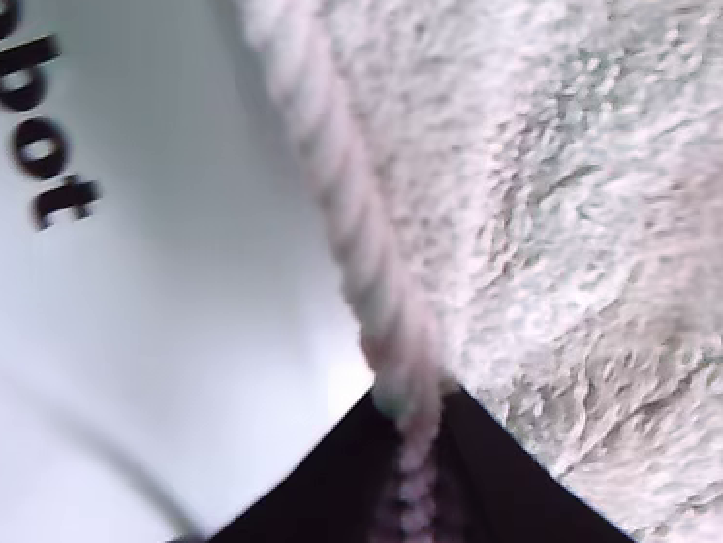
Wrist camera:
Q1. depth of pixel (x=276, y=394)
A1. 0.217 m

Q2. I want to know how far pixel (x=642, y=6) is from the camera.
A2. 0.160 m

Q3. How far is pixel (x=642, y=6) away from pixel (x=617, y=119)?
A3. 0.022 m

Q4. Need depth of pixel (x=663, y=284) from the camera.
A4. 0.168 m

